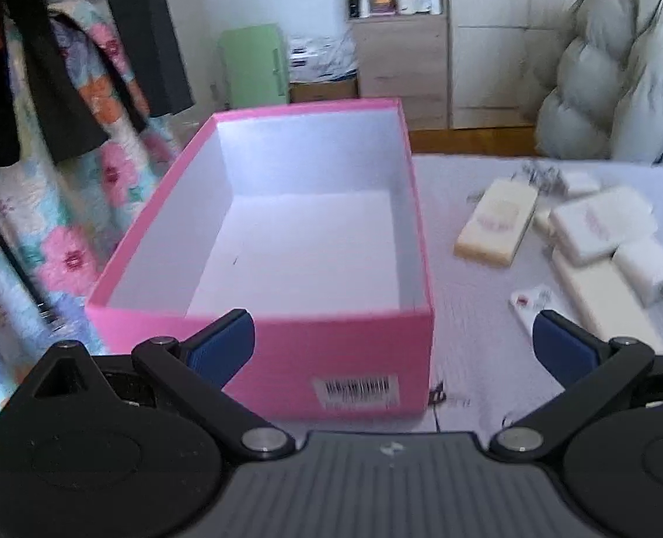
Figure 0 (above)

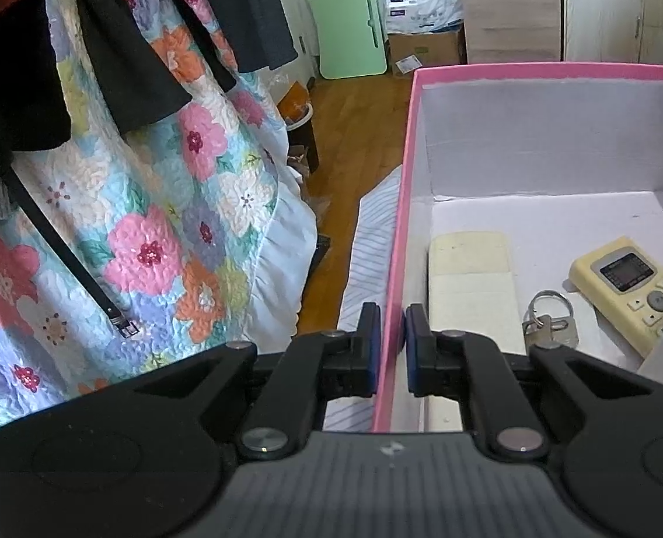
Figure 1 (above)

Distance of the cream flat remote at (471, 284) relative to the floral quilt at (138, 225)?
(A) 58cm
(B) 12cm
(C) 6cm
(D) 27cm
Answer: (A) 58cm
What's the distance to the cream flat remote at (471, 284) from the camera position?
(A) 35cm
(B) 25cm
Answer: (B) 25cm
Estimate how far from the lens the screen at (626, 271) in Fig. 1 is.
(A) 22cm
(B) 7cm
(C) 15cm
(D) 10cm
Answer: (A) 22cm
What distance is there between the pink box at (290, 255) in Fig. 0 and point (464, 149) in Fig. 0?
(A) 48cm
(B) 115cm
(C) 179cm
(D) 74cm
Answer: (C) 179cm
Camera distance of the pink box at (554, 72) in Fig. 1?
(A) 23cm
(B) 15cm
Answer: (A) 23cm
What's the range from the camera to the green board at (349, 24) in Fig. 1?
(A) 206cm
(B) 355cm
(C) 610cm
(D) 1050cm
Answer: (A) 206cm
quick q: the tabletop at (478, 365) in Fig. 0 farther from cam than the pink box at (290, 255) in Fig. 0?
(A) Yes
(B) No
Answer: (B) No
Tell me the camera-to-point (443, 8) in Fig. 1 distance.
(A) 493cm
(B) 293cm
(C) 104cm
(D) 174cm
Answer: (D) 174cm
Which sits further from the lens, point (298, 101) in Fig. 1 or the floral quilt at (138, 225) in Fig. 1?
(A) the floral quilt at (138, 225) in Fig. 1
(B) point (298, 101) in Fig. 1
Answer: (B) point (298, 101) in Fig. 1
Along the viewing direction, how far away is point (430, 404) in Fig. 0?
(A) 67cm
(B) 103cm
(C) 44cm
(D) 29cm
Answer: (D) 29cm
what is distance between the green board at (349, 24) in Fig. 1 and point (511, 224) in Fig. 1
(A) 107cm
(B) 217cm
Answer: (B) 217cm
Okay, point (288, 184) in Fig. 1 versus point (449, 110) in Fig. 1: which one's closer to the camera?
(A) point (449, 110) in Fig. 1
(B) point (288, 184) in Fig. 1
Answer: (A) point (449, 110) in Fig. 1
